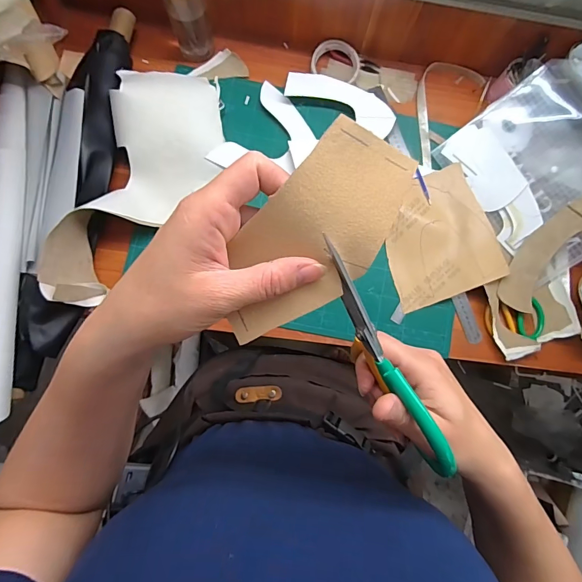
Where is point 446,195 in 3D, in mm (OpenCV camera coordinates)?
(290, -177, 702)

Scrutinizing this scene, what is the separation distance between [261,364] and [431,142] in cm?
53.0

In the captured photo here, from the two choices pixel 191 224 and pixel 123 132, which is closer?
pixel 191 224

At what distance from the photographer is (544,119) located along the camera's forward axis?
0.66 metres

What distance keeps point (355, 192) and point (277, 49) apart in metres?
0.69

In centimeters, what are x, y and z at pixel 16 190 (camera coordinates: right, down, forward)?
(-40.9, -15.2, 60.6)

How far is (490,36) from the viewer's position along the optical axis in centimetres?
66.2

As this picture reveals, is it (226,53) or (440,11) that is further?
(226,53)

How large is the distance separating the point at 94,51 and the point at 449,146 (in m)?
0.64

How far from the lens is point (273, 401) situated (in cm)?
46.2

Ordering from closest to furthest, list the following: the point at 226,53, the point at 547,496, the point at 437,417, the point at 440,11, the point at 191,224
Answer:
the point at 191,224
the point at 437,417
the point at 440,11
the point at 226,53
the point at 547,496

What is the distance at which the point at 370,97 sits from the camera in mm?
735

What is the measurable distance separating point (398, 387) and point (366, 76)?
0.70 m

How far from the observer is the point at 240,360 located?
1.948ft

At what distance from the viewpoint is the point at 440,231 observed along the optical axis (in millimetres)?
690

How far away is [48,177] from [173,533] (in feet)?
2.03

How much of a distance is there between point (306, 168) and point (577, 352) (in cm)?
74.9

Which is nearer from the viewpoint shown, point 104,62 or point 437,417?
point 437,417

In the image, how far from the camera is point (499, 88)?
2.350ft

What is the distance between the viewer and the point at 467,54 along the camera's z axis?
0.70m

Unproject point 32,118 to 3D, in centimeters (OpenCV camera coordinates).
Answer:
(-39.6, -26.7, 62.1)

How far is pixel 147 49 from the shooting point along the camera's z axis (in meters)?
0.75

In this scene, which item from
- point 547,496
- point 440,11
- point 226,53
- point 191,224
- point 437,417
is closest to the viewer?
point 191,224
